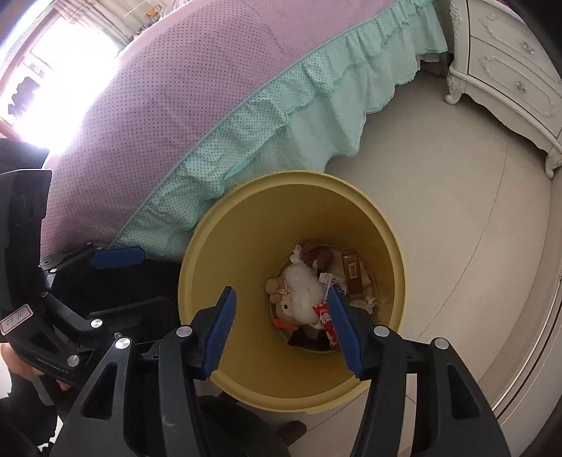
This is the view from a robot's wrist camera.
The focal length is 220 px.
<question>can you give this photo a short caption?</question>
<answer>gripper over a tan bin beside a bed</answer>
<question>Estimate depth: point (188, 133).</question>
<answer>21.8cm</answer>
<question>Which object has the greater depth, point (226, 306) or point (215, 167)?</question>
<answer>point (215, 167)</answer>
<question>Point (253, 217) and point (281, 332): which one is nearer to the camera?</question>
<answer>point (253, 217)</answer>
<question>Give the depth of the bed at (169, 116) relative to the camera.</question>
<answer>18.7cm</answer>
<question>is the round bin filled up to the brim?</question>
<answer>no, there are just some items down at the bottom.</answer>
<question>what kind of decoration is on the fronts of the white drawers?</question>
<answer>ornate carved scrollwork</answer>
